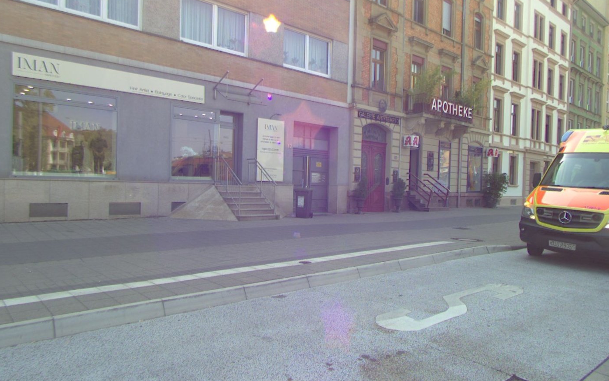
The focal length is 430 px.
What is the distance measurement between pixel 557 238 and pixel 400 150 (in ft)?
43.8

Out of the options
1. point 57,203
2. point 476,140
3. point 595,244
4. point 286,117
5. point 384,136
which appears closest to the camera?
point 595,244

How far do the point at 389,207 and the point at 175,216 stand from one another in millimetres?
11088

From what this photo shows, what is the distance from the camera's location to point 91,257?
6.87 metres

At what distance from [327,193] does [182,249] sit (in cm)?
1148

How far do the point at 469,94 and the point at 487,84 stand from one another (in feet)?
13.5

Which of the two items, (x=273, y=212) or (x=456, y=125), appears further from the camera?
(x=456, y=125)

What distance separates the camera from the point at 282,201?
53.9 ft

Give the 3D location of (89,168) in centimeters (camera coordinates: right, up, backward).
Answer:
(-678, 66, -1336)

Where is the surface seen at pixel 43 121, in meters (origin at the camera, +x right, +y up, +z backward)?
(-9.87, 2.49, -15.96)

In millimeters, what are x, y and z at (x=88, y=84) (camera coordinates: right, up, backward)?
(-5979, 2821, -11702)

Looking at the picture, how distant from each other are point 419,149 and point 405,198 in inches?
113

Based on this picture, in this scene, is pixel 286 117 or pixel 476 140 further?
pixel 476 140

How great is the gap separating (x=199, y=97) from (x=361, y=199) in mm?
8231

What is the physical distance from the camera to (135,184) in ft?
41.4

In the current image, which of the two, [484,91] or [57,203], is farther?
[484,91]

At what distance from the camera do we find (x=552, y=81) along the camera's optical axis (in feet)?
114

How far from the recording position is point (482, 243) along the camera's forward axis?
8.97 m

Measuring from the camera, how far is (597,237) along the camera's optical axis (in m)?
7.70

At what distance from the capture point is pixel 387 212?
19.2 metres

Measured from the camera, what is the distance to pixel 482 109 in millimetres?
26737

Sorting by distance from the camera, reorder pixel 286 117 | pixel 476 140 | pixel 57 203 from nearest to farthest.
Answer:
pixel 57 203
pixel 286 117
pixel 476 140

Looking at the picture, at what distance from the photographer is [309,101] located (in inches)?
680
